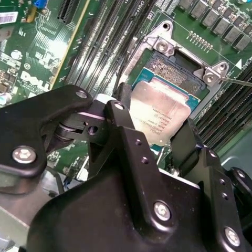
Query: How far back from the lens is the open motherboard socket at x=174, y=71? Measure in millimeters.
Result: About 168 mm
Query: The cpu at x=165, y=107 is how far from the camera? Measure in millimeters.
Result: About 139 mm
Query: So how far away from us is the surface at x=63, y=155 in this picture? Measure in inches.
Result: About 9.1 in
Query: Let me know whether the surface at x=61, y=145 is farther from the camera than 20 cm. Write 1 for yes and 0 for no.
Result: 0
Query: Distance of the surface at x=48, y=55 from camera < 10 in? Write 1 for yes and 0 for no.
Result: 1
